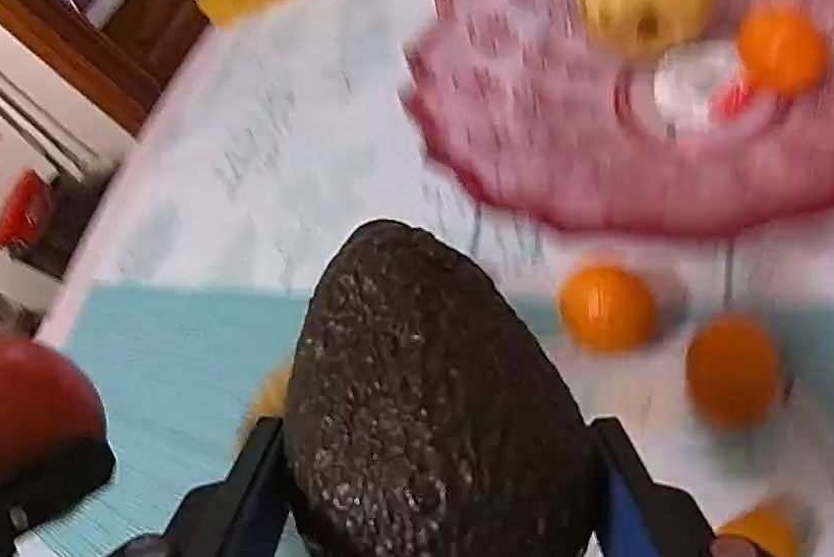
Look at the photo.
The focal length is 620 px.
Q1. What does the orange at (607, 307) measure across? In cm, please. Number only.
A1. 3.7

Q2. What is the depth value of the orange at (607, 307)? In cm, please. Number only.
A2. 22.1

